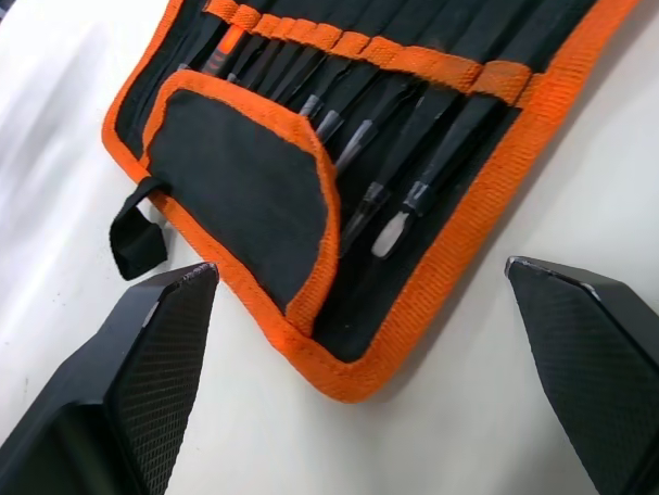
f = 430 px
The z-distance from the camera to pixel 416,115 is 0.119 meters.
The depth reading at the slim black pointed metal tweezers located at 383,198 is 0.118 meters.
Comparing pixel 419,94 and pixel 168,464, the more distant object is pixel 419,94.
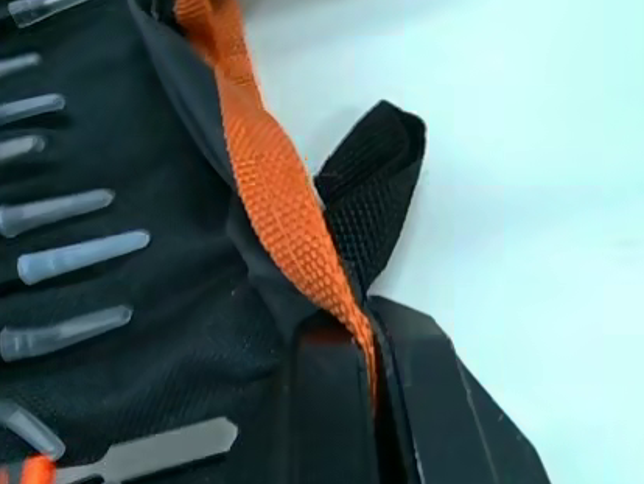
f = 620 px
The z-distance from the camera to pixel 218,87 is 0.130 meters.
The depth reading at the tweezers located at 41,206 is 0.138 meters.
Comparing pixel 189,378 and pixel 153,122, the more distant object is pixel 153,122.
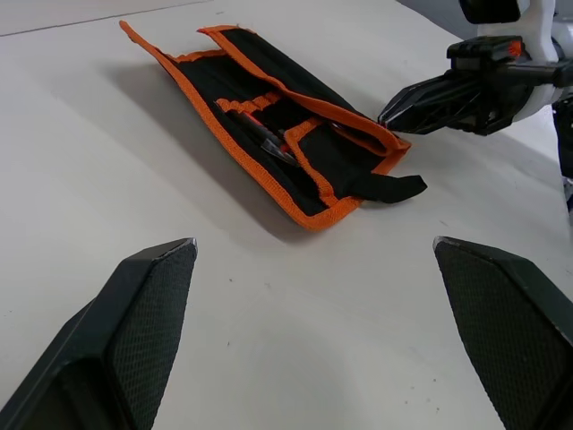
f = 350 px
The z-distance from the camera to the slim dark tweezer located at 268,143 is 0.209 meters.
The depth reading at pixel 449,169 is 0.264 meters.
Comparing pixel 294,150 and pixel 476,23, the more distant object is pixel 476,23.
